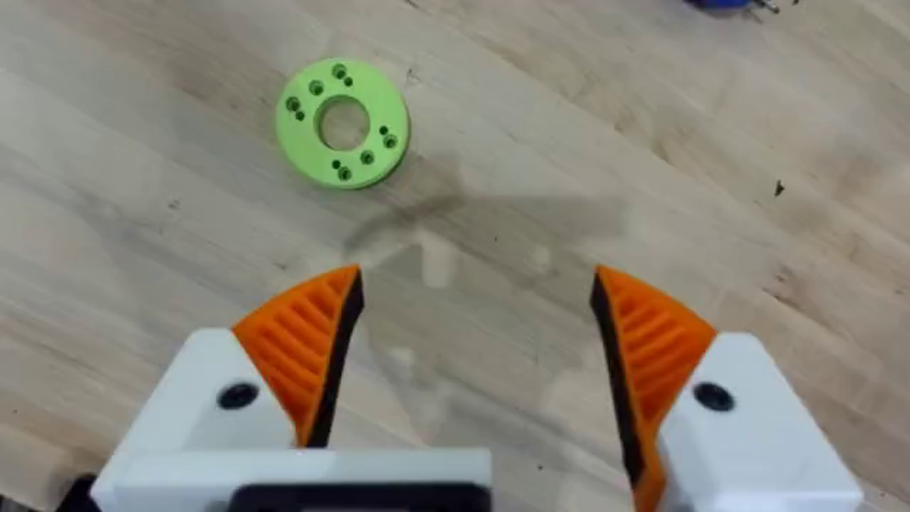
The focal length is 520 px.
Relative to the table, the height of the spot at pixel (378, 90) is 1.9 cm.
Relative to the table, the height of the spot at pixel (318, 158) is 1.8 cm.
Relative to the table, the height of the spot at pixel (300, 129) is 1.8 cm.
